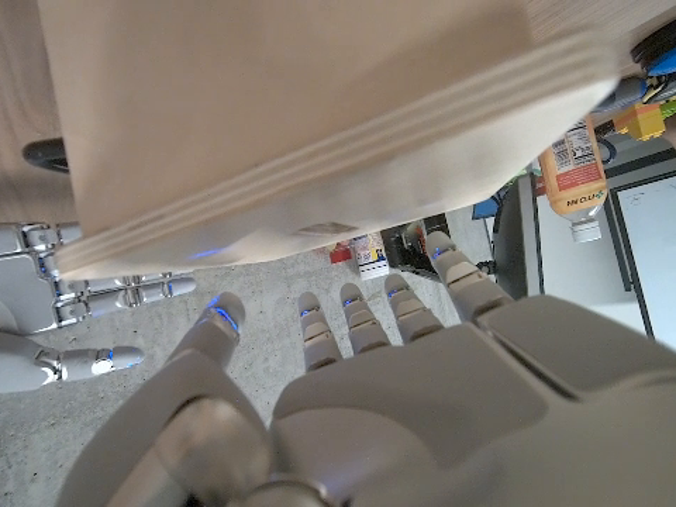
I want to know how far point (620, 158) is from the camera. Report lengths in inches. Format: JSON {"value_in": 61.4}
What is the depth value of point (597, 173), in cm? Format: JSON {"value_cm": 46.5}
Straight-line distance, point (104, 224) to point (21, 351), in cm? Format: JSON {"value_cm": 29.4}
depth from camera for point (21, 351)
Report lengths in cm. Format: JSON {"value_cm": 25.5}
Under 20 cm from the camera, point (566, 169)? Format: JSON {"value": false}
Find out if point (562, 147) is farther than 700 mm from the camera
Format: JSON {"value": false}
